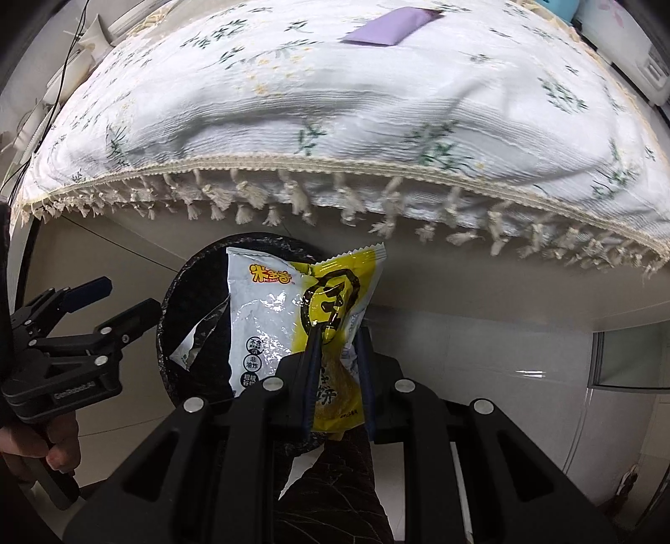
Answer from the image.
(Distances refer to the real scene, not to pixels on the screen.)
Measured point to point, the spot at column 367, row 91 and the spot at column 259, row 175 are 0.080 metres apart.
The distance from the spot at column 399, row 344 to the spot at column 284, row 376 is 0.800 metres.
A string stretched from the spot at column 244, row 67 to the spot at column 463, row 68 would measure 0.098 metres.
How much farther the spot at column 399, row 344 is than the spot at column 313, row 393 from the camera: 0.747 metres.
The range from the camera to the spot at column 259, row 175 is 0.136 metres.
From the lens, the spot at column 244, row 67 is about 0.084 metres away.
